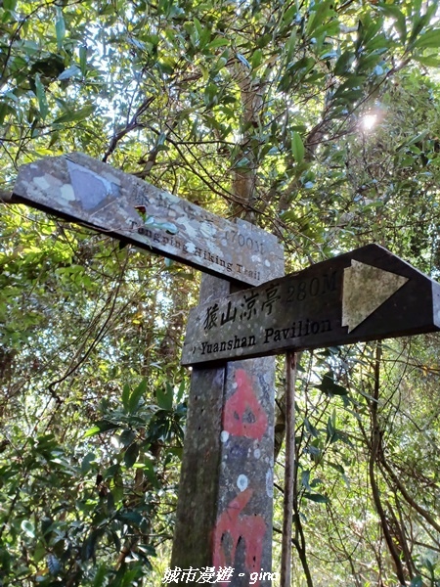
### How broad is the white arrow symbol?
126 millimeters.

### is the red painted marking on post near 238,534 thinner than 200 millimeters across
Yes.

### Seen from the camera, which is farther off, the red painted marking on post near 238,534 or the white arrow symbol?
The red painted marking on post.

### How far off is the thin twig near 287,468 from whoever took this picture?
1131 millimeters.

